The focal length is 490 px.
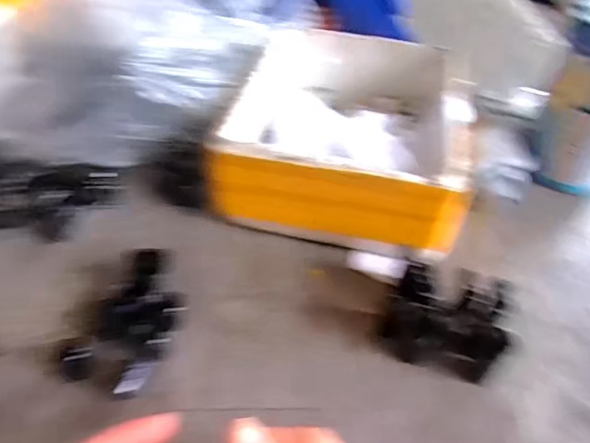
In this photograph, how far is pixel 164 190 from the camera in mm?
538

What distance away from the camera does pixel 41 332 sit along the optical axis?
40.6cm

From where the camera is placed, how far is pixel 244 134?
0.533 meters

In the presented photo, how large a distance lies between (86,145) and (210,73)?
5.97 inches

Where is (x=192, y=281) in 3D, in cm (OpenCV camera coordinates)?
(-9.5, 5.6, 45.8)

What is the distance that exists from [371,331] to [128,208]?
11.01 inches

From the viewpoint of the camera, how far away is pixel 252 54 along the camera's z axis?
56.0 cm

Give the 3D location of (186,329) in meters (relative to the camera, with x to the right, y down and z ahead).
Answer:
(-0.092, 0.091, 0.417)

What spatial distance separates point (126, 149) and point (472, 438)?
0.420 meters

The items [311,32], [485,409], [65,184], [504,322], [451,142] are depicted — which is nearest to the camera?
[485,409]

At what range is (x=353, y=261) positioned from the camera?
48.6 cm

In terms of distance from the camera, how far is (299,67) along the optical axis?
614 millimetres

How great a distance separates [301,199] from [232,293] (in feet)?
0.363

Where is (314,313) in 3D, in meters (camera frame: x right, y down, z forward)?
(0.018, 0.084, 0.449)

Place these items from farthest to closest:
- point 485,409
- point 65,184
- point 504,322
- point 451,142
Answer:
1. point 65,184
2. point 451,142
3. point 504,322
4. point 485,409

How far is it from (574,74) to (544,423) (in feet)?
1.247

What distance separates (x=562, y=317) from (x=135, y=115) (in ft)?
1.514

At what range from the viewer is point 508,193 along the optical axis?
57.2cm

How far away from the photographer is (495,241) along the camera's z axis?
500 millimetres

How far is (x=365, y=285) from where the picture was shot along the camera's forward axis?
0.468m

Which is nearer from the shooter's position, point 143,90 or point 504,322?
point 504,322

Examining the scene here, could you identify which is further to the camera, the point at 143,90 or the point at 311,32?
the point at 311,32

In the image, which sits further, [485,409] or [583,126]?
[583,126]
